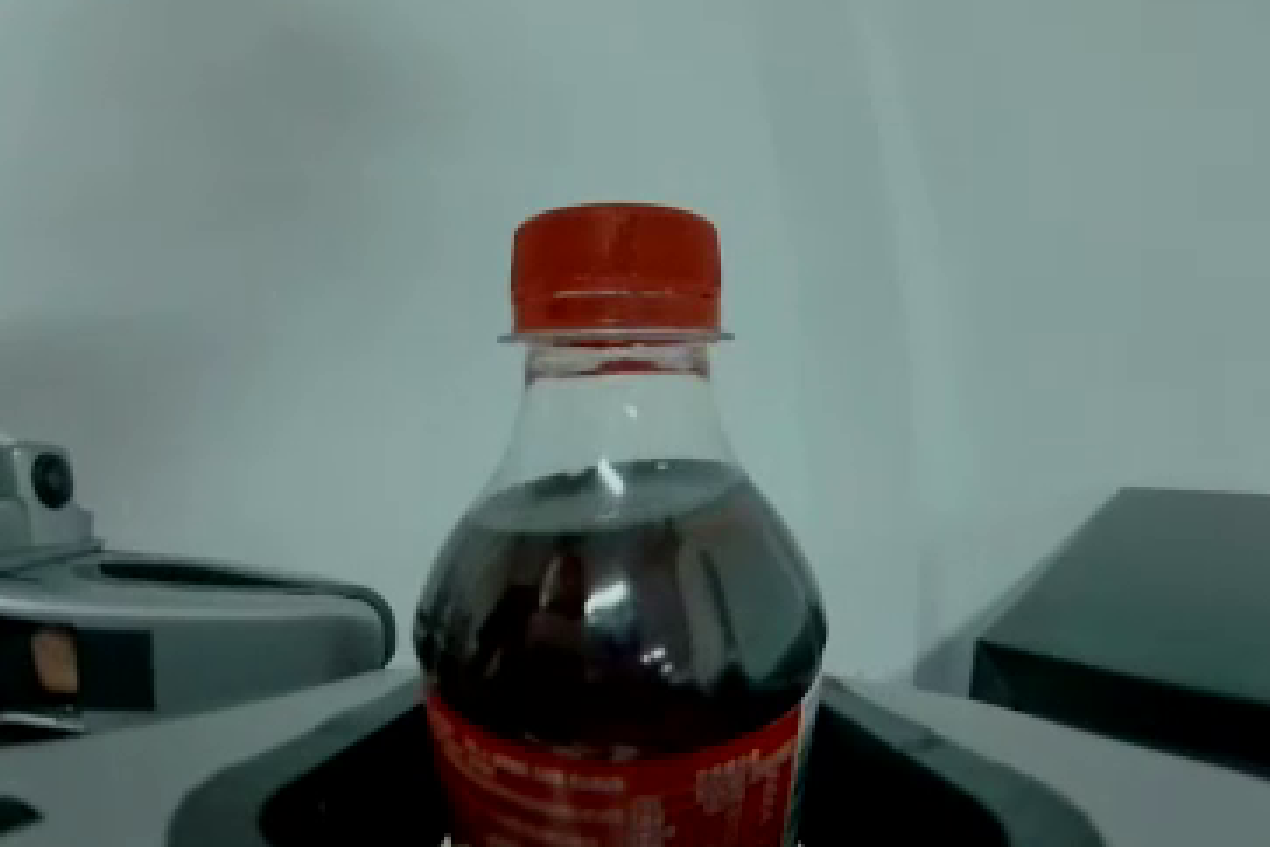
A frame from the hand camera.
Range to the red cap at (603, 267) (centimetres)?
Somewhere near 6.2 centimetres.
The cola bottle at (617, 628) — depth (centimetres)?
Looks like 5.4 centimetres.
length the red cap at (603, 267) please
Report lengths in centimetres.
2.7 centimetres or so.
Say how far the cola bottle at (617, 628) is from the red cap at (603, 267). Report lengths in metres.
Straight line: 0.041 metres.
